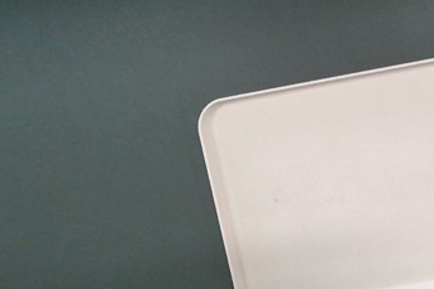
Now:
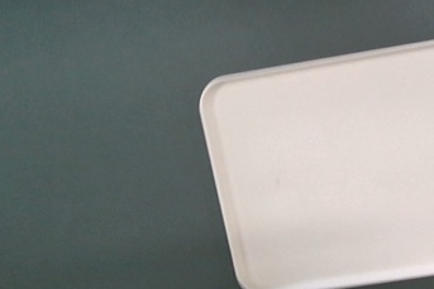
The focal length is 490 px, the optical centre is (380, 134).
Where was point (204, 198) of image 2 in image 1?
[204, 218]
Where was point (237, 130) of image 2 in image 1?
[236, 150]
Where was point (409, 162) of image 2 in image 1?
[406, 179]
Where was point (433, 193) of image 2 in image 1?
[431, 210]
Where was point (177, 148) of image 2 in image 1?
[177, 169]
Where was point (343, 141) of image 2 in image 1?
[341, 160]
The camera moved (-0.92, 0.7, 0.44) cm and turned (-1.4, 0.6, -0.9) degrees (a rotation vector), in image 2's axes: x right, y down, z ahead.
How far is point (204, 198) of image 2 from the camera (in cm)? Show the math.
Match in image 1: (204, 218)
Lens distortion: small
Corrected for the turn = (204, 218) rotated by (1.4, -0.6, 0.9) degrees = (198, 203)
Parallax in x = 198 − 204 = -6 px, too small to triangulate
Estimated depth ≈ 57.0 cm
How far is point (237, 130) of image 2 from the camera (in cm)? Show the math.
Match in image 1: (236, 150)
Lens distortion: small
Corrected for the turn = (236, 150) rotated by (1.4, -0.6, 0.9) degrees = (230, 136)
Parallax in x = 230 − 237 = -7 px, too small to triangulate
Estimated depth ≈ 55.5 cm
